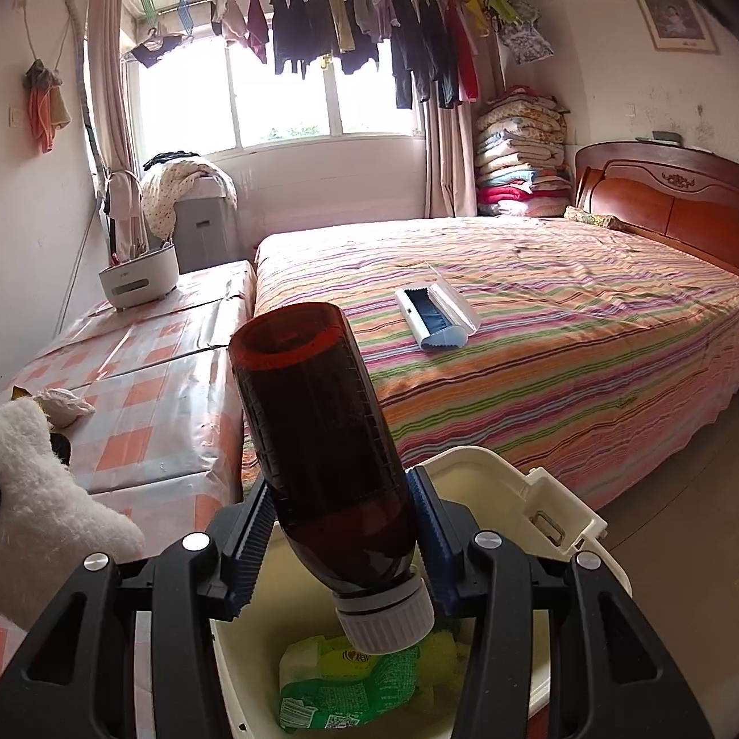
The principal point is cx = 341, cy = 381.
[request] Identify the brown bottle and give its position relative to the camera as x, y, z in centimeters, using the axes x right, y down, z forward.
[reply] [-0.6, 1.2, 9.5]
